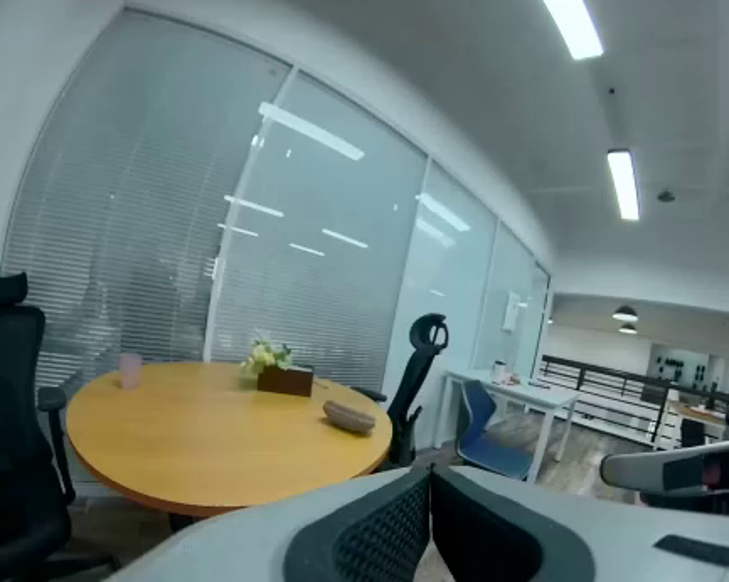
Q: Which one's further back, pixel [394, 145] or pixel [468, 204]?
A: pixel [468, 204]
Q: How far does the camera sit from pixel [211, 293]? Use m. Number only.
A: 1.17
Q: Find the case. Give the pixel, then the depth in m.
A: [354, 416], 0.64 m
